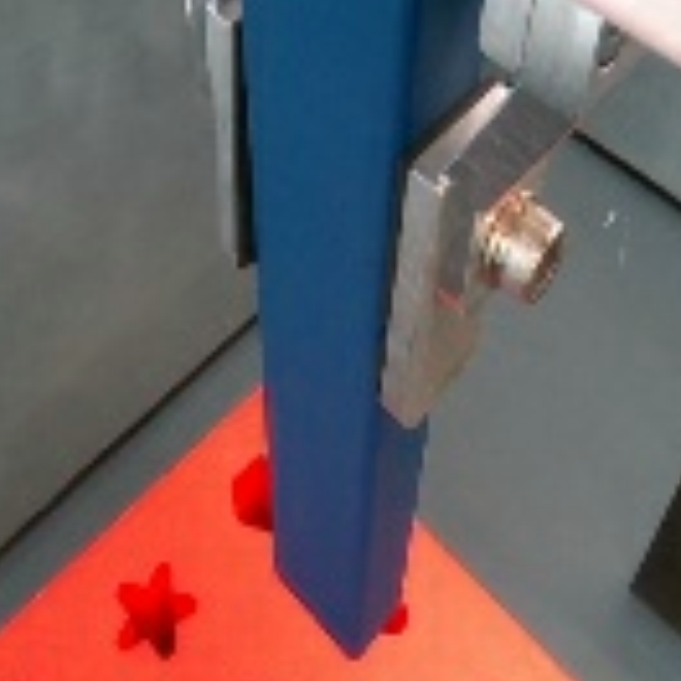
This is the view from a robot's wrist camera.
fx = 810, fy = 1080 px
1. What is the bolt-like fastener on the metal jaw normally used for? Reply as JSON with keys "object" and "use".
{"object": "bolt-like fastener", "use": "clamping or joining parts together"}
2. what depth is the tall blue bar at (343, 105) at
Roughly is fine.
12 cm
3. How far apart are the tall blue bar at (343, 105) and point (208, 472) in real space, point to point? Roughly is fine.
29 cm
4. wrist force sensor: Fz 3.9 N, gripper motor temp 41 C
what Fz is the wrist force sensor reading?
3.9 N
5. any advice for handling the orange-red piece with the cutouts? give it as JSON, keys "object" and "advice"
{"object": "orange-red piece with shaped holes", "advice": "keep it steady and avoid knocking or pressing hard on it when moving parts near the holes"}
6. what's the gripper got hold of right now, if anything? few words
a blue rectangular bar
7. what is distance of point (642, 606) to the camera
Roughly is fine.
43 cm
